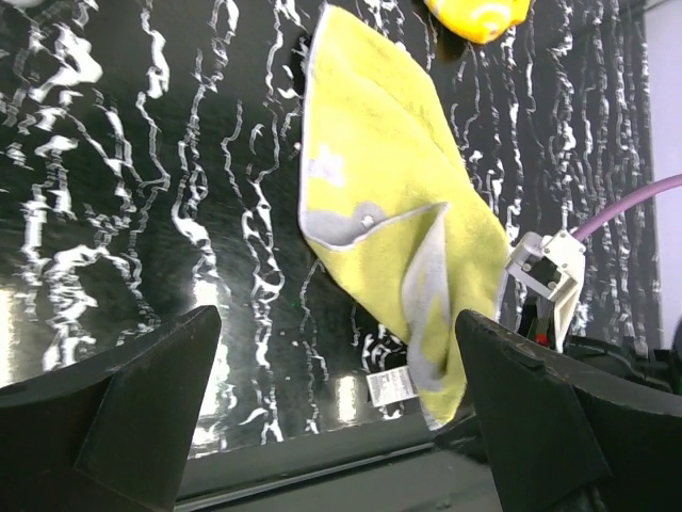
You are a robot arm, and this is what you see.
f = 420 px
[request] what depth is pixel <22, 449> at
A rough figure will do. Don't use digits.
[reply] six centimetres
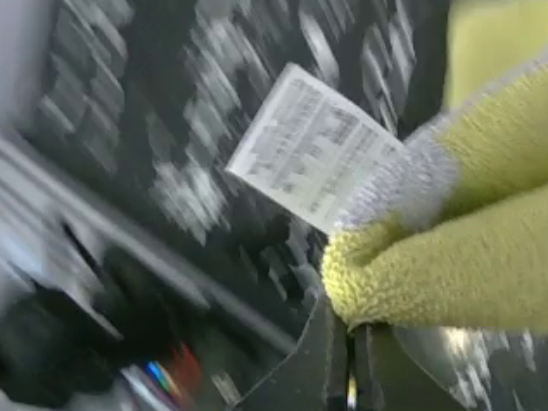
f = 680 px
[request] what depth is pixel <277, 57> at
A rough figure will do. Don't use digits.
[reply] forty-six centimetres
